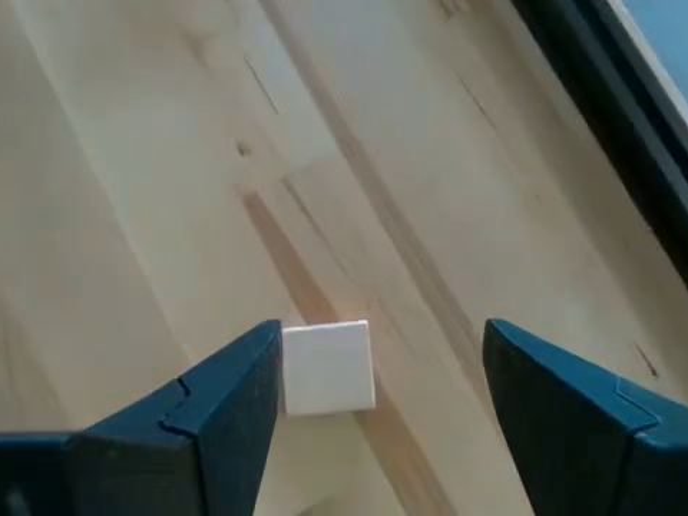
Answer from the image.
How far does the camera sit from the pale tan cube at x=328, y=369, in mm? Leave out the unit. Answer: 172
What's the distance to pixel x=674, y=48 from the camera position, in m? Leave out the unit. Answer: 0.195
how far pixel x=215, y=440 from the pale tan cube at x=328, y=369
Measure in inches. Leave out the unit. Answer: 4.3
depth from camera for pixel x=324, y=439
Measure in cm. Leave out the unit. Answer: 16.9
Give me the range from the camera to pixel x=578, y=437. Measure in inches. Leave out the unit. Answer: 2.7
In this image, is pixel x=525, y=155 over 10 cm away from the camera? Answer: yes
